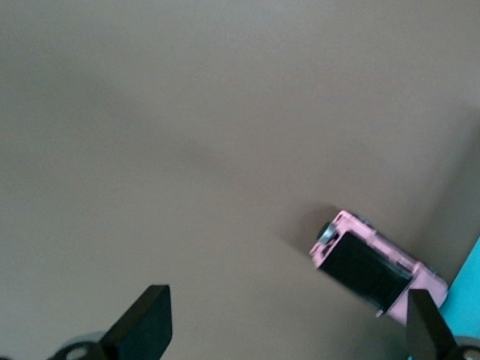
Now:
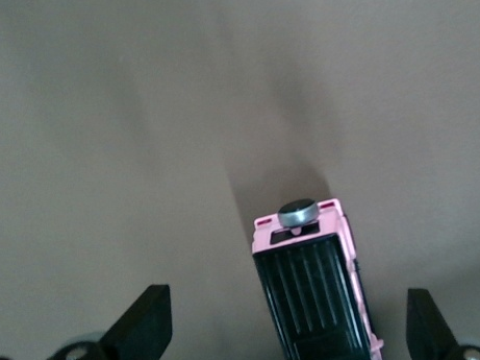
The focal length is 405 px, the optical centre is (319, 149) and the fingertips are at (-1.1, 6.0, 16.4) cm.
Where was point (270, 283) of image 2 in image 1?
[336, 276]
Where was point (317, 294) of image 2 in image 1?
[361, 265]
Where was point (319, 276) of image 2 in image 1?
[355, 256]
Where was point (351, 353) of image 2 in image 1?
[400, 281]
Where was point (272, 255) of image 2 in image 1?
[327, 262]
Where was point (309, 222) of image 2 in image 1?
[335, 233]
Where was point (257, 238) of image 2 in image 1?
[316, 259]
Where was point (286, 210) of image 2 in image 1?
[320, 235]
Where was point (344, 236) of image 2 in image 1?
[356, 227]
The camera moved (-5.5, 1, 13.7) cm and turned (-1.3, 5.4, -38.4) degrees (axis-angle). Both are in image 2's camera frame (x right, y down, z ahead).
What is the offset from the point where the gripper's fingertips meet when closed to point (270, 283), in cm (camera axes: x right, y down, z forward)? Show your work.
Same point in image 1: (336, 276)
Lens distortion: small
Without the rotation = (336, 276) rotated by (1.3, -5.4, 38.4) degrees = (221, 239)
Parallax in x = 221 - 270 = -49 px
Pixels from centre = 221 - 319 = -98 px
Depth = (focal length * move right - pixels from centre * move ahead) / parallax = (405 * (-5.5) - (-98) * 13.7) / (-49) = (-2227.5 - (-1342.6)) / (-49) = -884.9 / (-49) = 18.1 cm
Right of the camera = (x - centre x) * depth / focal length = (270 - 319) * 18.1 / 405 = -2.2 cm
Down from the camera = (y - centre y) * depth / focal length = (283 - 149) * 18.1 / 405 = 6.0 cm
Offset = (right, down, depth) - fingertips = (-2.2, 6.0, 18.1) - (-1.1, 6.0, 16.4) = (-1.1, 0.0, 1.7) cm
If I closed now, would that point be between the fingertips? no
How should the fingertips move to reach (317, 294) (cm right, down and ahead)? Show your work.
Same point in image 1: (361, 265)
Lens distortion: small
Without the rotation = (361, 265) rotated by (1.3, -5.4, 38.4) degrees = (248, 245)
Parallax in x = 248 - 317 = -69 px
Pixels from centre = 248 - 319 = -71 px
Depth = (focal length * move right - pixels from centre * move ahead) / parallax = (405 * (-5.5) - (-71) * 13.7) / (-69) = (-2227.5 - (-972.7)) / (-69) = -1254.8 / (-69) = 18.2 cm
Right of the camera = (x - centre x) * depth / focal length = (317 - 319) * 18.2 / 405 = -0.1 cm
Down from the camera = (y - centre y) * depth / focal length = (294 - 149) * 18.2 / 405 = 6.5 cm
Offset = (right, down, depth) - fingertips = (-0.1, 6.5, 18.2) - (-1.1, 6.0, 16.4) = (1.0, 0.5, 1.8) cm
If I closed now, would that point be between the fingertips? no
